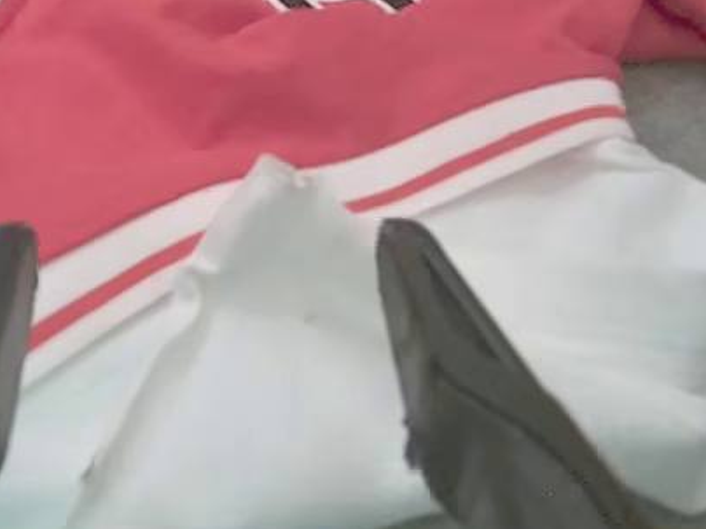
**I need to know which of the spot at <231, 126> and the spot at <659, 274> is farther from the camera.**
spot at <231, 126>

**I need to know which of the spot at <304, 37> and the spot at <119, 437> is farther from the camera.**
spot at <304, 37>

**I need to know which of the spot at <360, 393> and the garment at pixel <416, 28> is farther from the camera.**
garment at pixel <416, 28>

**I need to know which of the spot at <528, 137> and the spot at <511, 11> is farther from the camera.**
spot at <511, 11>

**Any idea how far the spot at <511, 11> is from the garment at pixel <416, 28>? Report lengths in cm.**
2.1

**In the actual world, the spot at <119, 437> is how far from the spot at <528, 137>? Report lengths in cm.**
9.0

